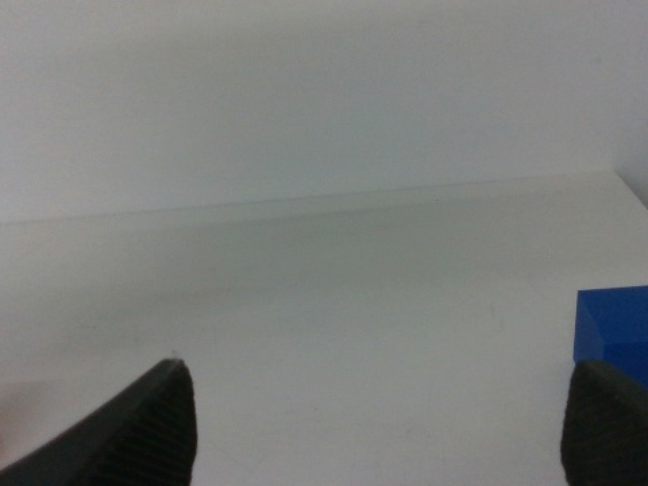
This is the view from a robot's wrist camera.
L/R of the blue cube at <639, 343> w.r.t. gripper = right
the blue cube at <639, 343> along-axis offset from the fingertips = 17 centimetres
